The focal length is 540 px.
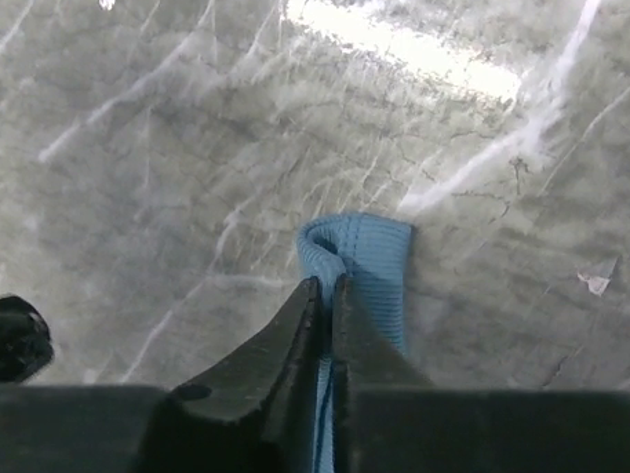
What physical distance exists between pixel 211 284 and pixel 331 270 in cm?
5.4

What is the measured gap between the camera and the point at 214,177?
0.593 ft

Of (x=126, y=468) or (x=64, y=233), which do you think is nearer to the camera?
(x=126, y=468)

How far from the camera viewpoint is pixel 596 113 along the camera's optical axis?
0.131 m

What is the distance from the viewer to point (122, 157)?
195 millimetres

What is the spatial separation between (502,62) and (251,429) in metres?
0.117

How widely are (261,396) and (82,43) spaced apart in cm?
16.6

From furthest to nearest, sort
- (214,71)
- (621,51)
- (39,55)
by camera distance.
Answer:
(39,55) → (214,71) → (621,51)

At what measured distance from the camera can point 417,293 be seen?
0.160 m

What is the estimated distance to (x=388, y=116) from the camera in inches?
6.04

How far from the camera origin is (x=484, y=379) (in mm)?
157

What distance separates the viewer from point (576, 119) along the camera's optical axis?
0.438ft

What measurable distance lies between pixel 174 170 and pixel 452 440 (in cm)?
16.8

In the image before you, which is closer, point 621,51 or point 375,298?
point 621,51

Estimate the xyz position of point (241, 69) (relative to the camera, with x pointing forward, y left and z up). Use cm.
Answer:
(16.9, 2.3, 5.2)

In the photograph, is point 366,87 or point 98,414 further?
point 366,87

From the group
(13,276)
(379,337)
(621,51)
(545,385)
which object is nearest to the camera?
(379,337)

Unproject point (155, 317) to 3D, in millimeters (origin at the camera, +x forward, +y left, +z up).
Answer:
(203, 58, -30)

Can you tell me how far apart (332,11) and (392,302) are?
3.36 inches

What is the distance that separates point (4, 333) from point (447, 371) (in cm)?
11.5

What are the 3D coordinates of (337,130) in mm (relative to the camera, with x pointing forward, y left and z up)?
(160, -7, 32)

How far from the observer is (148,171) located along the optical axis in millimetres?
191

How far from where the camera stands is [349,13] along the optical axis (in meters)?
0.152
